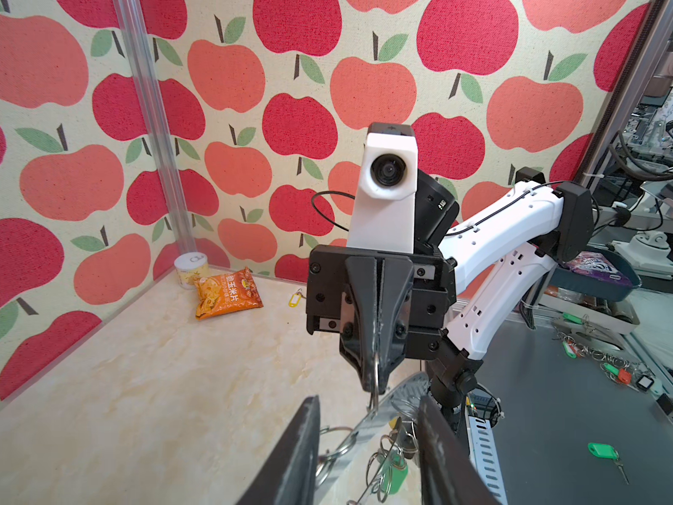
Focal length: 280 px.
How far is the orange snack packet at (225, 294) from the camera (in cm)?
71.1
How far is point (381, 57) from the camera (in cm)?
58.4
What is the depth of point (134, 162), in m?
0.693
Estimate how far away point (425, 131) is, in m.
0.638
